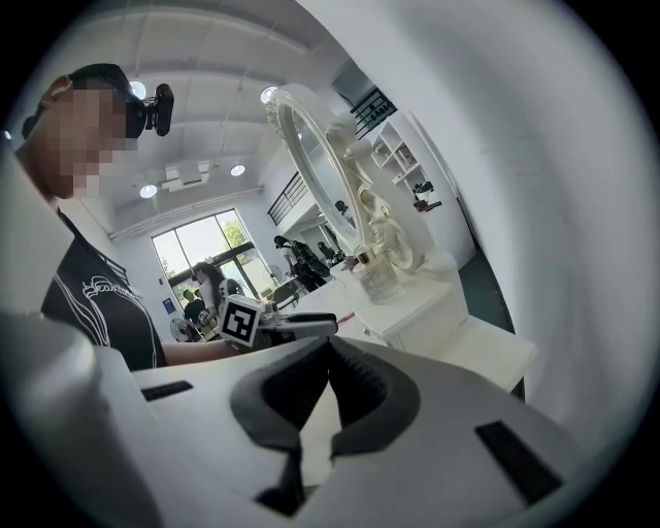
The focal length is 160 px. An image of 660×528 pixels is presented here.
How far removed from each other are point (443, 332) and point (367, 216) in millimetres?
274

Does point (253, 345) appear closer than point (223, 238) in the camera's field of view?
Yes

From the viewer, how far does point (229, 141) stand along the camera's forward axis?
363.1 cm

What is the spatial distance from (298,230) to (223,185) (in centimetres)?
332.2

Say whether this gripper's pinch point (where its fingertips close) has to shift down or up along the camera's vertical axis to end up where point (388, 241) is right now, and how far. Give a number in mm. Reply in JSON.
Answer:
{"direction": "up", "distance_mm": 94}

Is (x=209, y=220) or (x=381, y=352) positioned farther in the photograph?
(x=209, y=220)

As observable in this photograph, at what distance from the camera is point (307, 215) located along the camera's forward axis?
534.7 cm

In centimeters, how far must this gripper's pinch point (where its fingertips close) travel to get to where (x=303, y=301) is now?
86.9

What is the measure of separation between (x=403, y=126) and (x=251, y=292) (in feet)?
19.643

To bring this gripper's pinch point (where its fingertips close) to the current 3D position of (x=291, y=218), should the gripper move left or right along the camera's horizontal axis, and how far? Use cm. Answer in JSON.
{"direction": "left", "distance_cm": 142.0}

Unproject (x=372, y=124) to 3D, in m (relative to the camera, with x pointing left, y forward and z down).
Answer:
(-1.032, 2.943, -3.344)

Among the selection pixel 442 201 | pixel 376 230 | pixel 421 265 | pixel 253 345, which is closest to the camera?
pixel 253 345

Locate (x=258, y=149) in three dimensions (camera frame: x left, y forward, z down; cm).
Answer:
(258.1, 460.2, -412.9)

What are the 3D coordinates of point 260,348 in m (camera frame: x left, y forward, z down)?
(0.108, 0.214, 0.133)

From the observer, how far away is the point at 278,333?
0.226 metres

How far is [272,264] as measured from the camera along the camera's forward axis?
19.002 ft

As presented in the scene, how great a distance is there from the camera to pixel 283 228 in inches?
236.33

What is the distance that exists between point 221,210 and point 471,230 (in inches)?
270.37

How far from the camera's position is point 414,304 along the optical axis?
0.206 metres

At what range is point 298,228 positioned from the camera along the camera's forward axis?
5857 mm

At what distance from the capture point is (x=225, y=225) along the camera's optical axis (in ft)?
16.603

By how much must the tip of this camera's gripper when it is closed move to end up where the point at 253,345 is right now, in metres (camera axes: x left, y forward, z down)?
(0.111, 0.103, 0.074)

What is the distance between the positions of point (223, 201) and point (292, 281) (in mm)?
4597

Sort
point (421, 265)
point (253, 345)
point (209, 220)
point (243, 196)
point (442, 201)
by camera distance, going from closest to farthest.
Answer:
point (253, 345), point (421, 265), point (442, 201), point (209, 220), point (243, 196)

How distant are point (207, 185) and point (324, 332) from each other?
6502 millimetres

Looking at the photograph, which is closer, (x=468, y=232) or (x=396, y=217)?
(x=396, y=217)

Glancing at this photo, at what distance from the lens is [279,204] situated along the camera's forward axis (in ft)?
18.489
